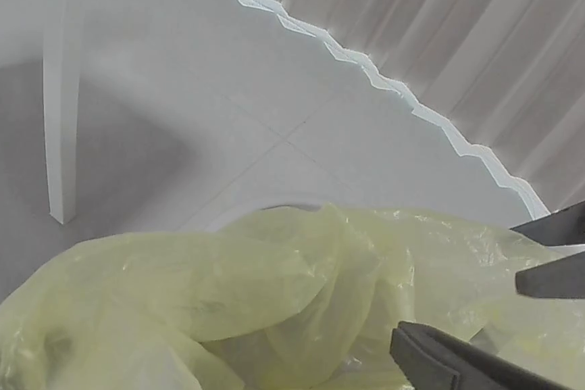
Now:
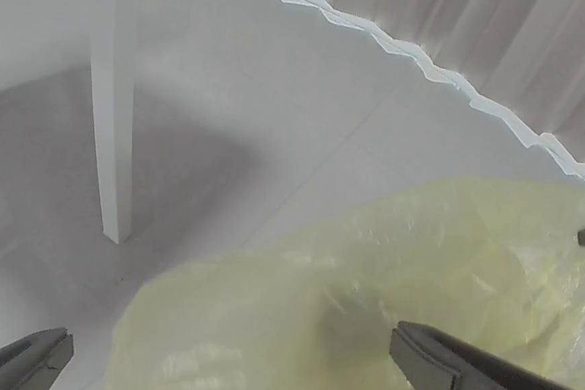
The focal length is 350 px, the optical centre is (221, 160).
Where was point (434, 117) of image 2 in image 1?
[372, 123]
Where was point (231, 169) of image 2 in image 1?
[171, 163]
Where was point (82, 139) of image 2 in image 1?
[35, 129]
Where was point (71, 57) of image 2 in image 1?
[29, 49]
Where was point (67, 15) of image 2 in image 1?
[28, 7]
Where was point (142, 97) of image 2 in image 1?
[93, 92]
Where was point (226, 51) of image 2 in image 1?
[178, 51]
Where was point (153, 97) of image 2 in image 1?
[104, 93]
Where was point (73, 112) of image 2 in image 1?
[27, 103]
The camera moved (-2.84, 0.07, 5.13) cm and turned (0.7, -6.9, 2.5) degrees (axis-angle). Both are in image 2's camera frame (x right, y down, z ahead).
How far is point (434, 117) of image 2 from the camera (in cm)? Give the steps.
Same point in image 1: (372, 123)
Lens distortion: too large to triangulate
Depth by eye: about 83.4 cm
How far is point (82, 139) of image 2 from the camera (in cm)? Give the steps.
Same point in image 1: (35, 129)
Lens distortion: too large to triangulate
Depth by eye: about 52.2 cm
